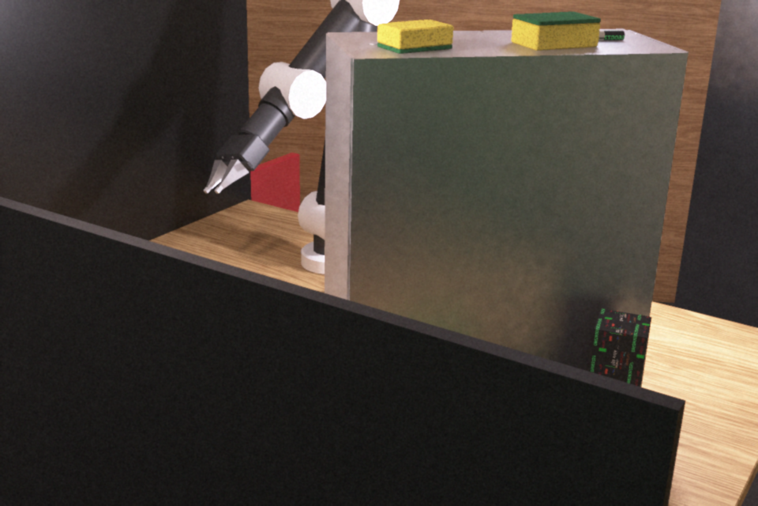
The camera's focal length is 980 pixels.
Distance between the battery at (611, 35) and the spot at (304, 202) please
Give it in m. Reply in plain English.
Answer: The 3D distance between the battery at (611, 35) and the spot at (304, 202) comes to 0.82 m.
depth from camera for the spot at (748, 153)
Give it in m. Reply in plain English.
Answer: Along the camera's viewing axis, the spot at (748, 153) is 3.43 m out.
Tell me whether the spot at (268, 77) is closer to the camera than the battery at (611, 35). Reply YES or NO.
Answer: NO
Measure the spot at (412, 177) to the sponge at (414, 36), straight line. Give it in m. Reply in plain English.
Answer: Measured point to point, the spot at (412, 177) and the sponge at (414, 36) are 0.19 m apart.
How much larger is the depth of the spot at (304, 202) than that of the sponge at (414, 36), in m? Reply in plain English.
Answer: The distance from the camera to the spot at (304, 202) minus the distance to the sponge at (414, 36) comes out to 0.75 m.
